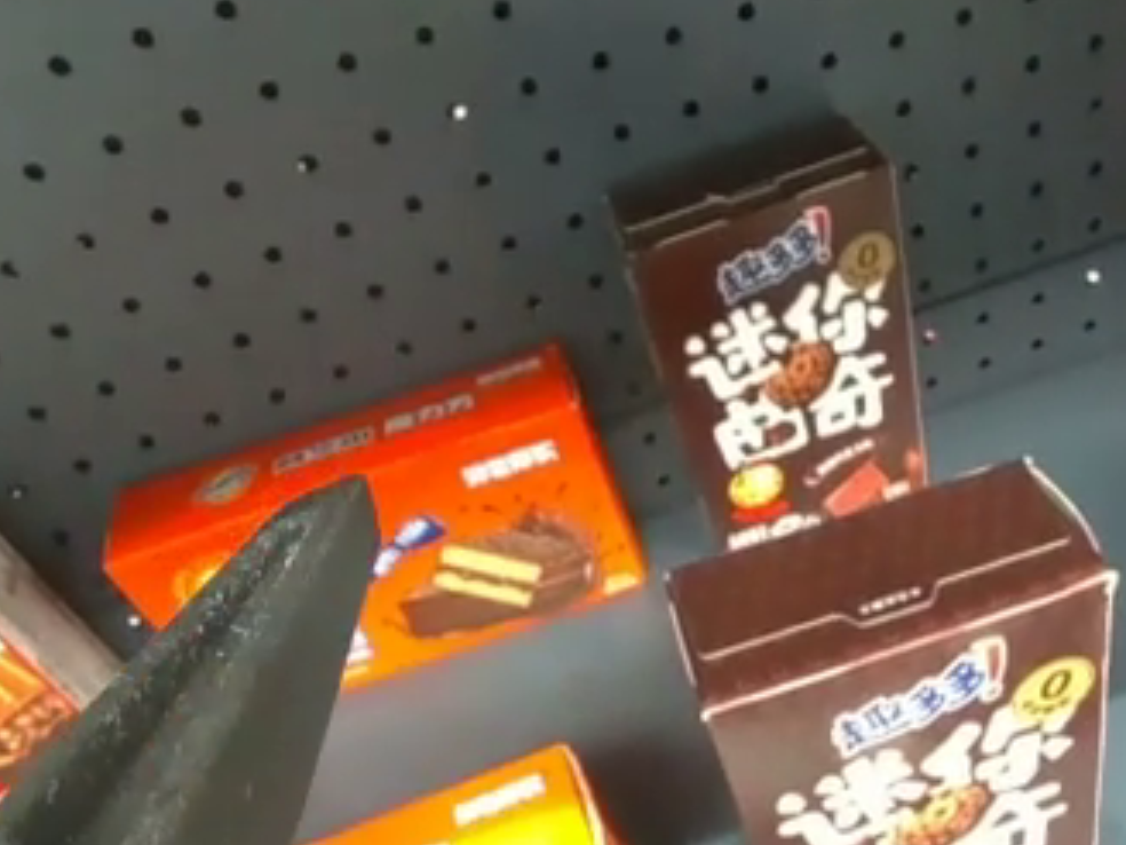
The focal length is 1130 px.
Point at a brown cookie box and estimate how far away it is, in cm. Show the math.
Pixel: (904, 740)
Edge pixels: (732, 792), (1107, 669)
Size in the image = √((1107 − 732)² + (792 − 669)²) = 395 px
Real size ≈ 8.9 cm
Distance from the camera = focal length × real size ÷ size in the image = 1130 × 8.9 ÷ 395 = 25.5 cm
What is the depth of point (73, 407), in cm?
39.2
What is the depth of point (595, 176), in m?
0.390
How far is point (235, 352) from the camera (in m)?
0.396
